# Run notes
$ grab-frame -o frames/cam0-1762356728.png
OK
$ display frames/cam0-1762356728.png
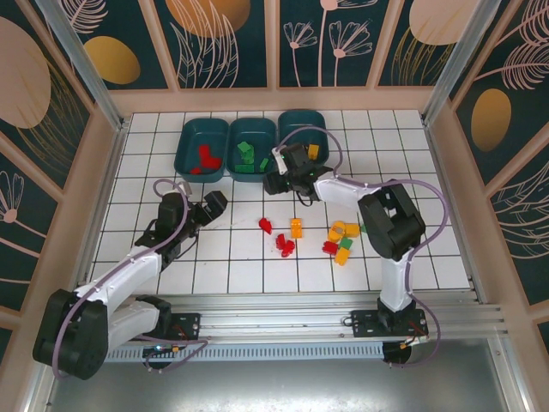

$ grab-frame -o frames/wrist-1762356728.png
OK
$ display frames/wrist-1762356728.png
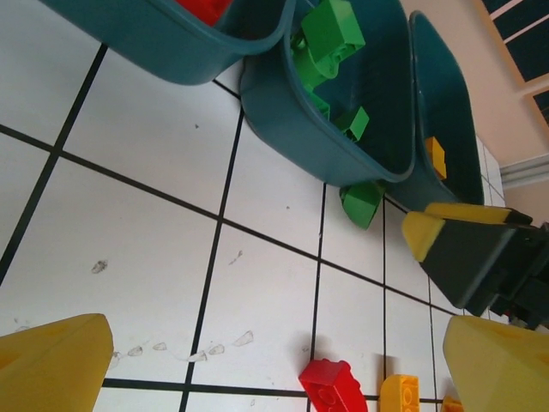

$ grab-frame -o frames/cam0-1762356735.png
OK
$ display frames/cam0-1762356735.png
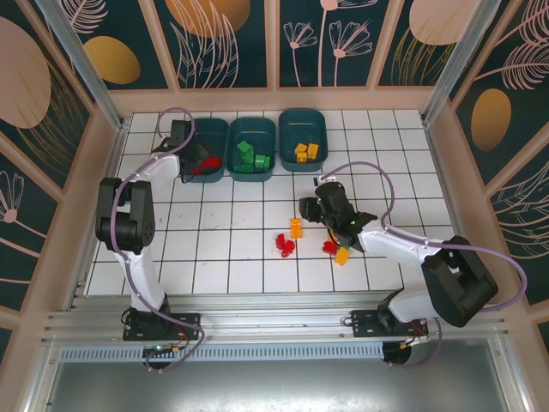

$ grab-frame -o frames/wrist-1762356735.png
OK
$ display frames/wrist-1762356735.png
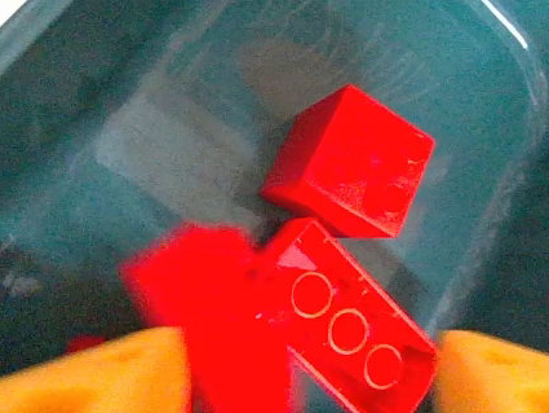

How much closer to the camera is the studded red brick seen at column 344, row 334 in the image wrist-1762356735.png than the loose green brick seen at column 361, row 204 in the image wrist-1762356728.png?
15.8 centimetres.

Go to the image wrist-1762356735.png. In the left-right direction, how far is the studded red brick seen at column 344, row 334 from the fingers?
Right by 1.1 centimetres.

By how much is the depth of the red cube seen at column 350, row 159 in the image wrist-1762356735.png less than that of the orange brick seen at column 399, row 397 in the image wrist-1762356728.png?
13.9 centimetres.

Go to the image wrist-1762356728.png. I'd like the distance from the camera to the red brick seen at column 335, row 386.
21.7 centimetres.

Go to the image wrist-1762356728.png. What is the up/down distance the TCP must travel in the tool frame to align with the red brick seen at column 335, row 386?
Down by 12.7 centimetres.

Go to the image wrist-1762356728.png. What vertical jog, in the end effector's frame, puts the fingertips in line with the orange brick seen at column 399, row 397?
Down by 19.0 centimetres.

